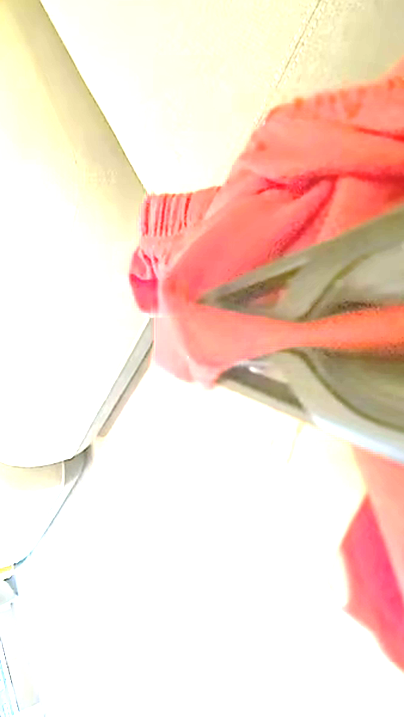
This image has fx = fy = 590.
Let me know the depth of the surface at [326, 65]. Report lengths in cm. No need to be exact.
46 cm.
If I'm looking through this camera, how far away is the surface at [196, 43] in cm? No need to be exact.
51 cm.
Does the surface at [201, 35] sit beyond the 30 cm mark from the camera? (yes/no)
Yes.
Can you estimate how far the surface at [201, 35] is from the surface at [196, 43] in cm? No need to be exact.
1 cm.
